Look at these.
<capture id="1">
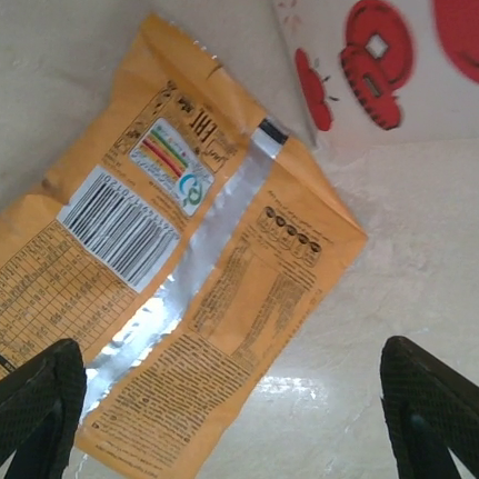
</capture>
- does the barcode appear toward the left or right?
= left
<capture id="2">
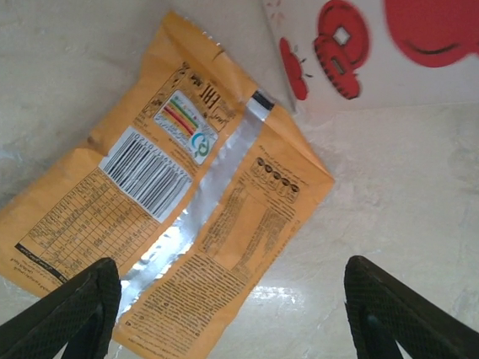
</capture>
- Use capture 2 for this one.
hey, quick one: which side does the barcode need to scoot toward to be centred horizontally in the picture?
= right
